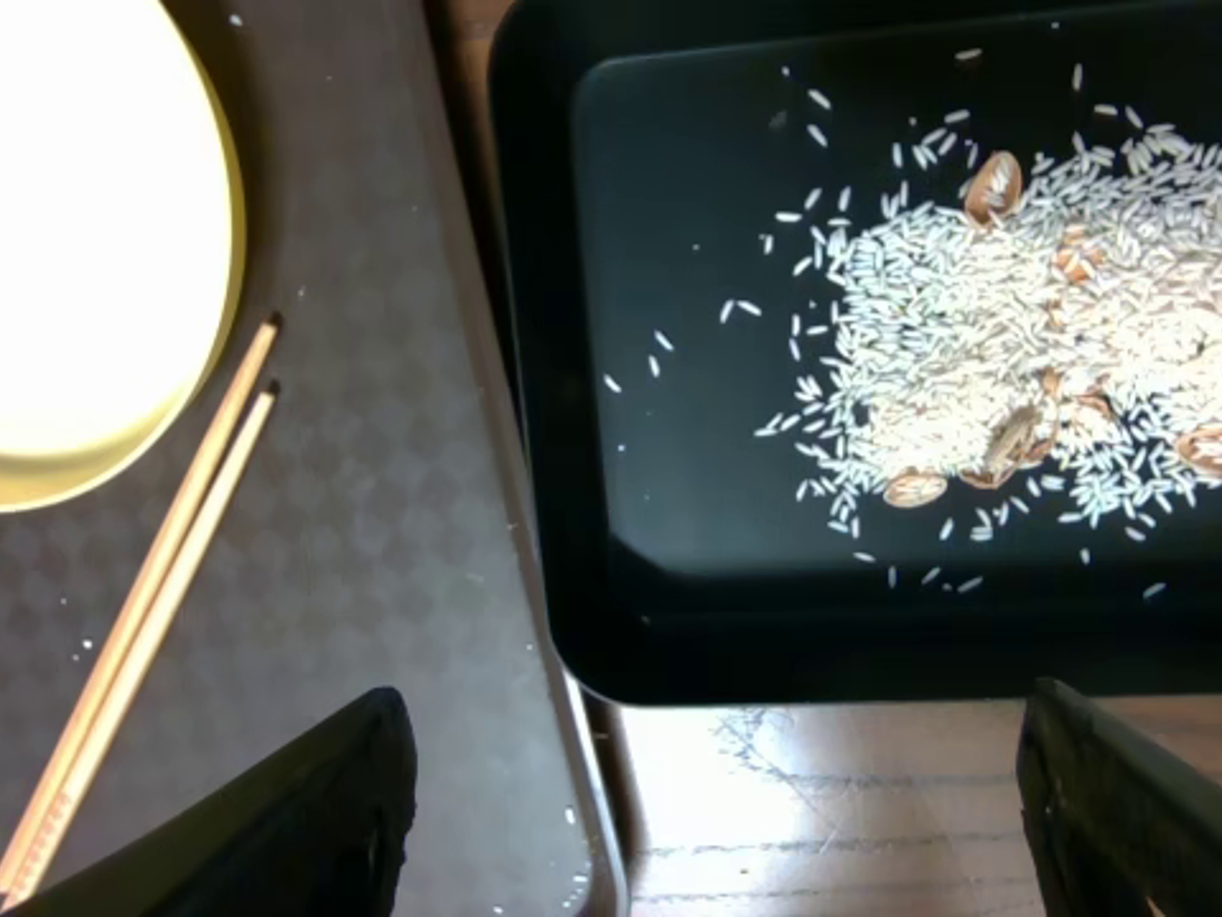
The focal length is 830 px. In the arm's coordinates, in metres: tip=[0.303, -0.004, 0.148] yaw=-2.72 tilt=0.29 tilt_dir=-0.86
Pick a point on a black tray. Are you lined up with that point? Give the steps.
Black tray: at (716, 602)
Going straight down, the gripper lands at: (748, 494)
Offset right in the picture ≈ -0.009 m
Offset up in the picture ≈ -0.035 m
Picture right, in the arm's axes = (cos(yaw), sin(yaw)) = (cos(-2.72), sin(-2.72)) = (-0.912, -0.409)
Picture up, in the arm's axes = (-sin(yaw), cos(yaw)) = (0.409, -0.912)
Move = offset right × picture right + offset up × picture up = -0.009 × (-0.912, -0.409) + (-0.035) × (0.409, -0.912) = (-0.006, 0.036) m
New position = tip + move = (0.303, -0.004) + (-0.006, 0.036) = (0.297, 0.032) m
Length of the move = √((-0.006)² + 0.036²) = 0.036 m
Lined up (within 0.02 m)? 0.036 ≥ 0.02, so no
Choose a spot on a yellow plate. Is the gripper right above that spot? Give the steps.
Yellow plate: at (64, 164)
Going straight down, the gripper lands at: (748, 494)
Offset right in the picture ≈ -0.210 m
Offset up in the picture ≈ 0.099 m
Picture right, in the arm's axes = (cos(yaw), sin(yaw)) = (cos(-2.72), sin(-2.72)) = (-0.912, -0.409)
Picture up, in the arm's axes = (-sin(yaw), cos(yaw)) = (0.409, -0.912)
Move = offset right × picture right + offset up × picture up = -0.210 × (-0.912, -0.409) + 0.099 × (0.409, -0.912) = (0.232, -0.004) m
New position = tip + move = (0.303, -0.004) + (0.232, -0.004) = (0.535, -0.008) m
Length of the move = √(0.232² + (-0.004)²) = 0.232 m
Lined up (within 0.02 m)? 0.232 ≥ 0.02, so no
